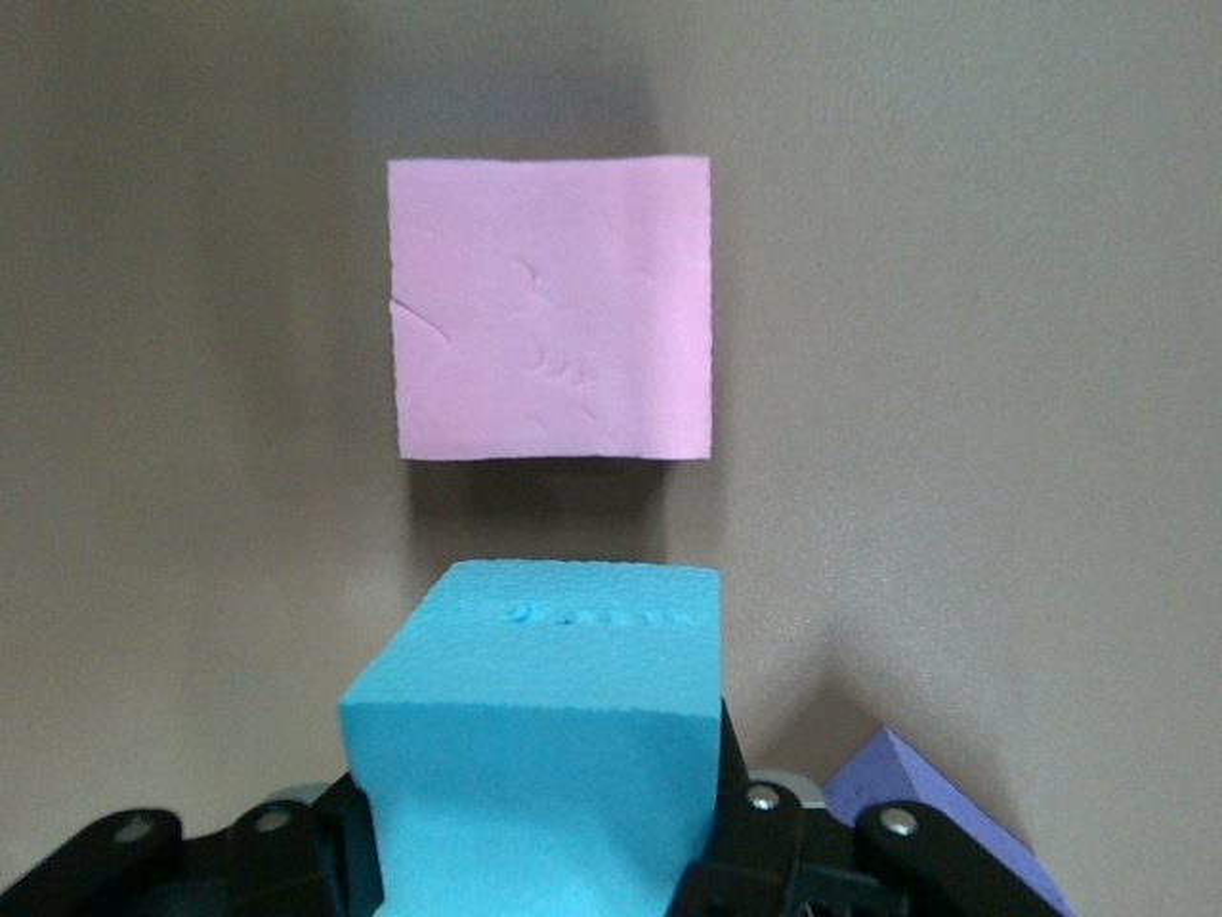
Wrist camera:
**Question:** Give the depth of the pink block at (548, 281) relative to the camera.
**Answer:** 145 millimetres.

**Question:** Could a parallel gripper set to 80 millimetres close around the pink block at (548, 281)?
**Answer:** yes

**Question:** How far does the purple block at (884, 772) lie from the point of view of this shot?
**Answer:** It's 196 millimetres away.

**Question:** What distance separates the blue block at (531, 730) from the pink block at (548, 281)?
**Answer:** That's roughly 83 millimetres.

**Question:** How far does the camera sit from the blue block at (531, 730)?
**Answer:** It's 108 millimetres away.

